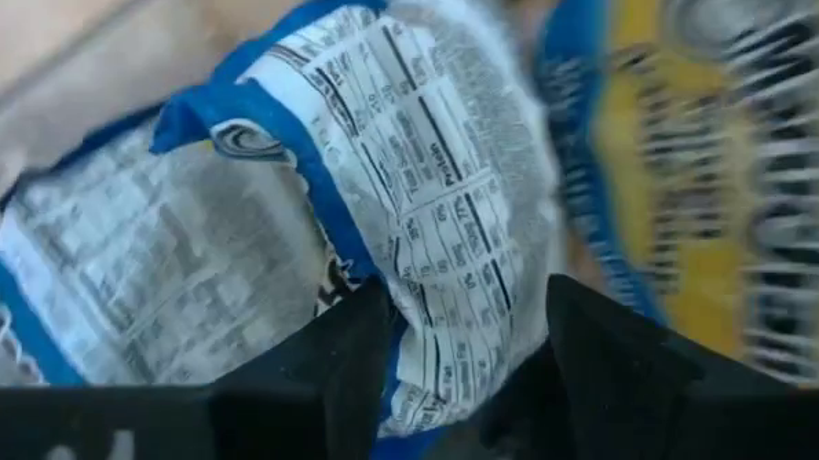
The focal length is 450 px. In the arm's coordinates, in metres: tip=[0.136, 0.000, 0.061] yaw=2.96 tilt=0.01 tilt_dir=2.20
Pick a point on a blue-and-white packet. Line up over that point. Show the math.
Blue-and-white packet: pixel (435, 212)
Where the gripper would land: (473, 291)
Error right in the picture: about -0.009 m
Error up in the picture: about 0.021 m
Picture right, in the arm's axes = (cos(yaw), sin(yaw)) = (cos(2.96), sin(2.96)) = (-0.984, 0.181)
Picture up, in the arm's axes = (-sin(yaw), cos(yaw)) = (-0.181, -0.984)
Move = error right * picture right + error up * picture up = -0.009 * (-0.984, 0.181) + 0.021 * (-0.181, -0.984) = (0.005, -0.022) m
Goal = tip + move = (0.136, 0.000) + (0.005, -0.022) = (0.141, -0.022) m
Distance to move = sqrt(0.005^2 + (-0.022)^2) = 0.023 m
Lined up already (within 0.02 m)? 0.023 >= 0.02, so no
